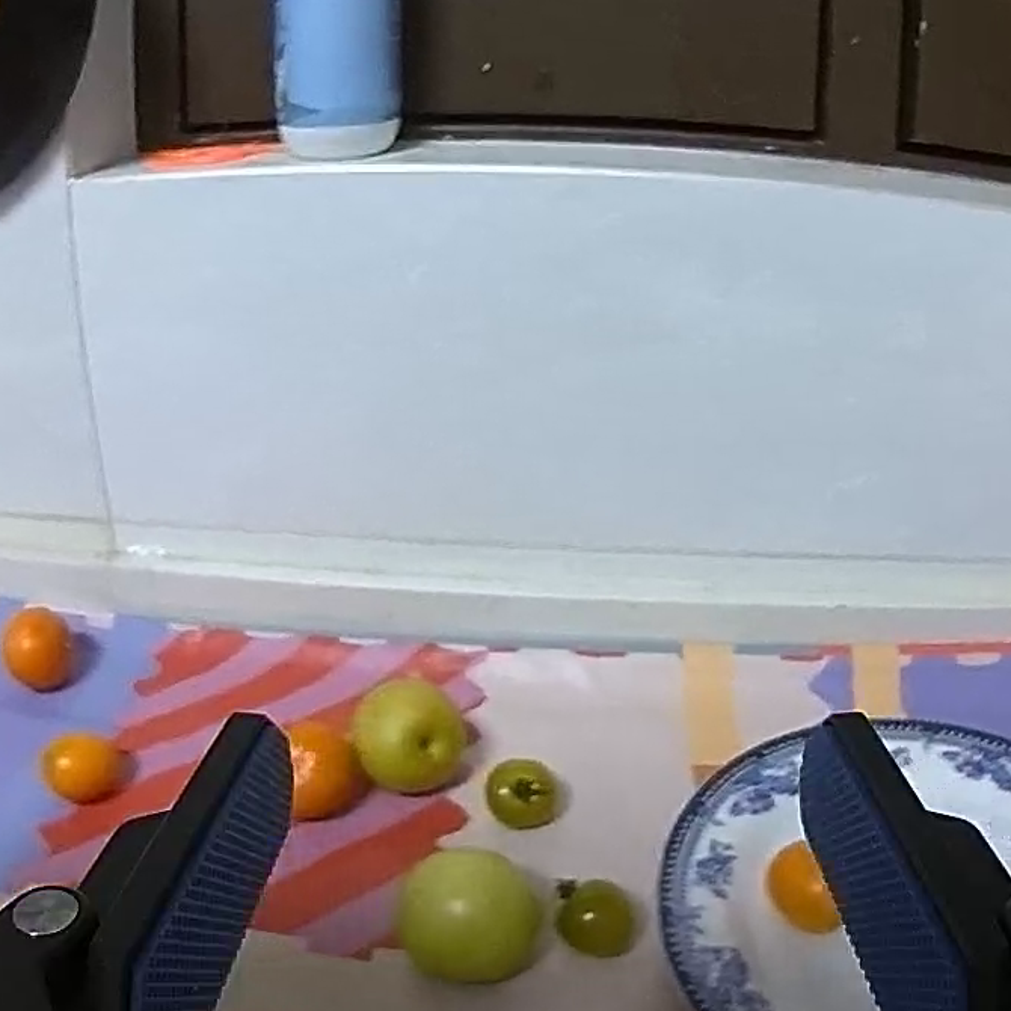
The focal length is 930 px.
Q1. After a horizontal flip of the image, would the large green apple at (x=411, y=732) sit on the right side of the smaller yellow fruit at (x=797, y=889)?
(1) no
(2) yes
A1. (2) yes

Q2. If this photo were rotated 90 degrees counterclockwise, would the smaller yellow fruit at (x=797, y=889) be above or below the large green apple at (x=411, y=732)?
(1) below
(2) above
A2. (2) above

